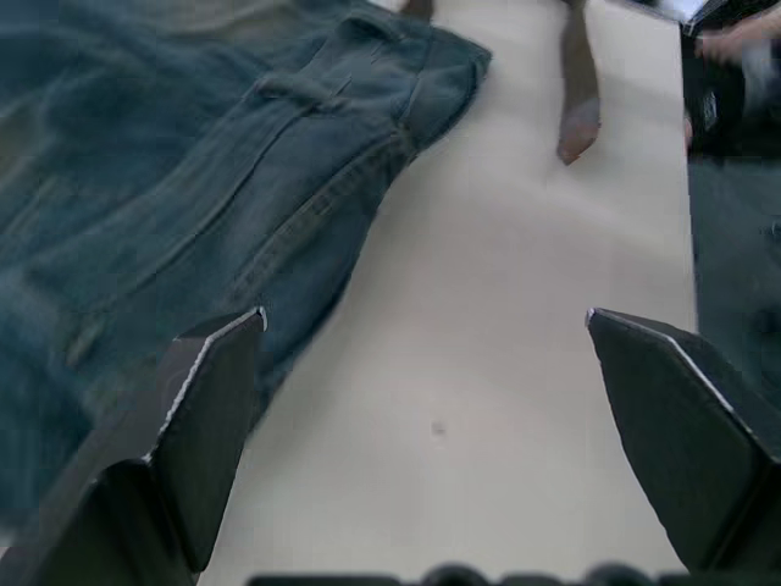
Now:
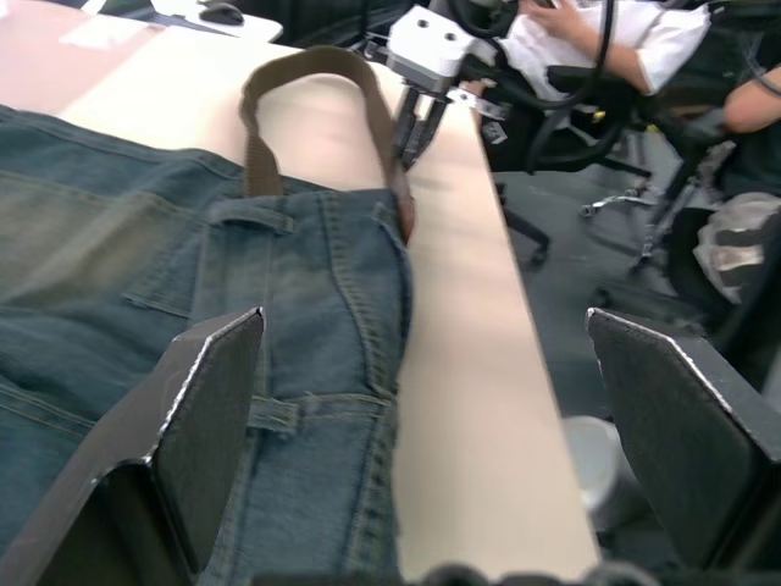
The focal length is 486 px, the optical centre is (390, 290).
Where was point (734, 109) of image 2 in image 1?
out of view
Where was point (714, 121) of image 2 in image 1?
out of view
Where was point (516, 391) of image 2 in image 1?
[658, 310]
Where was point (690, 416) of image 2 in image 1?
on the gripper
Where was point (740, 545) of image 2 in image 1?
on the gripper
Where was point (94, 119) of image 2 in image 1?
out of view
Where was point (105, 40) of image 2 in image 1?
out of view
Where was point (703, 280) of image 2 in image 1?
out of view
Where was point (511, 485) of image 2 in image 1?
hidden
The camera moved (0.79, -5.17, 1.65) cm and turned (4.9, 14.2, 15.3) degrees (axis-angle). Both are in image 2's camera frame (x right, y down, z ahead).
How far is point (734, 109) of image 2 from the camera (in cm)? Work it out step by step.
Same point in image 1: out of view, so can't triangulate
Depth by eye ≈ 104.1 cm
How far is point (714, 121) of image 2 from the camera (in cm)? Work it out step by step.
Same point in image 1: out of view, so can't triangulate
Depth by eye ≈ 109.1 cm
